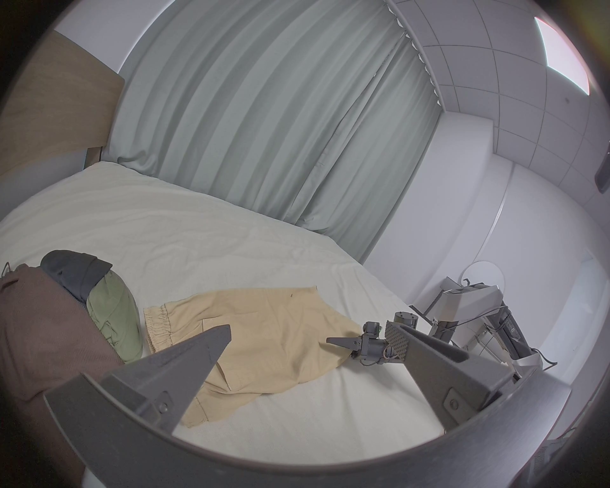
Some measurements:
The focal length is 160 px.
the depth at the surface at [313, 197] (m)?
1.458 meters
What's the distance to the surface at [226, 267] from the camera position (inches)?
17.7 inches
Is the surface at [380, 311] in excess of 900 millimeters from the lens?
No
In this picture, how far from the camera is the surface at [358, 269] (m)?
1.210 meters
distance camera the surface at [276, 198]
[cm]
127.7 centimeters
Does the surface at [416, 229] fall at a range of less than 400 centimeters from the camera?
Yes
